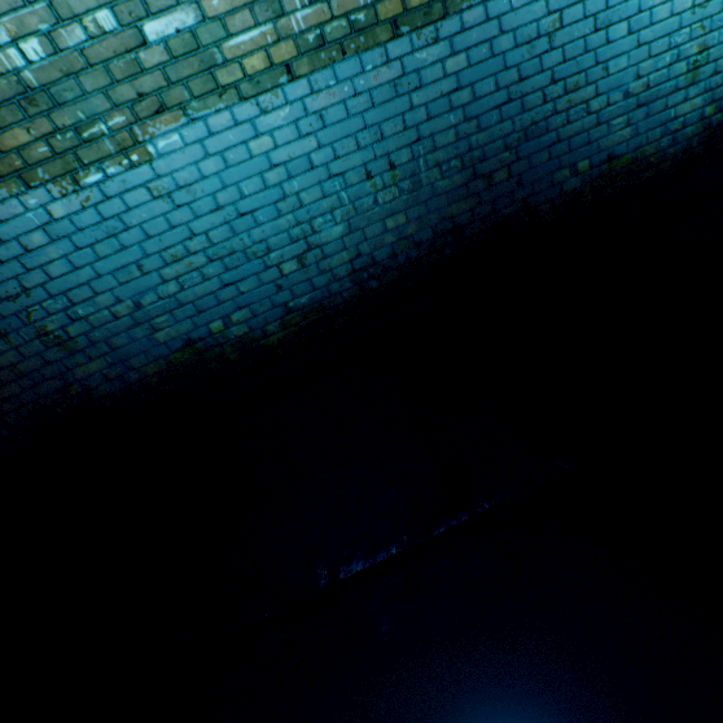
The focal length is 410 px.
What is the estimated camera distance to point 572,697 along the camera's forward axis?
1681mm

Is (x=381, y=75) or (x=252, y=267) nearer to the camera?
(x=381, y=75)

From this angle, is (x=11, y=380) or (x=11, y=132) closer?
(x=11, y=132)

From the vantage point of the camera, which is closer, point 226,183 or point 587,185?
point 226,183

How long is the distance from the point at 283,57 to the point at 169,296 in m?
1.57

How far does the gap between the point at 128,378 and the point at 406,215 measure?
2252 millimetres

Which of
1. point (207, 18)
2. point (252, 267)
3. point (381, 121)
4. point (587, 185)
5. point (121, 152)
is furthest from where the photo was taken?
point (587, 185)

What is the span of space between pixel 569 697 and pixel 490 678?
31 centimetres

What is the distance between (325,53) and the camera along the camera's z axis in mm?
2214

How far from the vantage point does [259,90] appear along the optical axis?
224 cm

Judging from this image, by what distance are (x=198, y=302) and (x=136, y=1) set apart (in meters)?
1.58

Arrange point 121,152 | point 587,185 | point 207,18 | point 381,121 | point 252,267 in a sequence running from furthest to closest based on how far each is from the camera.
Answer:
point 587,185 > point 252,267 > point 381,121 > point 121,152 > point 207,18

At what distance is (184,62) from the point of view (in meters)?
2.10

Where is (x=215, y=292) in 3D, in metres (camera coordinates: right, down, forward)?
(-0.97, -0.48, 2.79)

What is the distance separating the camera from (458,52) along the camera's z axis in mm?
2351

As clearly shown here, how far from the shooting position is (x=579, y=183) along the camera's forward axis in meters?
2.97

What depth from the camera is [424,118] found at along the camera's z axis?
2506mm

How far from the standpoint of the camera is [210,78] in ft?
7.09

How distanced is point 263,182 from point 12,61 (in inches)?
48.8

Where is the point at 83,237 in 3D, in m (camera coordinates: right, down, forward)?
(-1.62, -0.74, 2.44)

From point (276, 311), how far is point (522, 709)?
249cm

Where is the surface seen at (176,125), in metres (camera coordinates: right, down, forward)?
(-1.01, -1.31, 2.25)

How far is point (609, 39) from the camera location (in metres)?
2.50
